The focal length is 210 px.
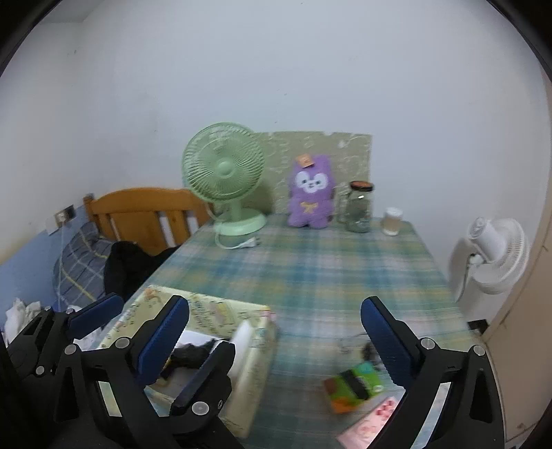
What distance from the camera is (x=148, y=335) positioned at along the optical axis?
0.071m

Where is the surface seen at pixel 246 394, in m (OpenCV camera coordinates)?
(-0.026, 0.147, 0.158)

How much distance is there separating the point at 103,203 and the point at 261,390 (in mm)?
1229

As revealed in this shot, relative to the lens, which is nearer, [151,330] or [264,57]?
[151,330]

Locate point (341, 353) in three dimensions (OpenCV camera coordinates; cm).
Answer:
(10.2, 17.4, 27.6)

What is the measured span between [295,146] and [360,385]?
2.103ft

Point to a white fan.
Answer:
(493,256)

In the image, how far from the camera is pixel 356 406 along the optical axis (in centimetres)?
18.2

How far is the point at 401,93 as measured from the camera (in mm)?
457

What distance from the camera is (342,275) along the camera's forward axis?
17.16 inches

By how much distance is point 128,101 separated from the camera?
624 millimetres

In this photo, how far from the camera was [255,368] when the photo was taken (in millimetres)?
186

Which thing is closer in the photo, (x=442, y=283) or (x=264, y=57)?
(x=442, y=283)

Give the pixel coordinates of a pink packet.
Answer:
(374,421)

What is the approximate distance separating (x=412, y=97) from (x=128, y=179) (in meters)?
1.204

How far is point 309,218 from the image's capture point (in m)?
0.619

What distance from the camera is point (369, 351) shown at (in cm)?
24.2

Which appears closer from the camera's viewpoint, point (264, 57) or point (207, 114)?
point (264, 57)

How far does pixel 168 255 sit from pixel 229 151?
25.37 inches
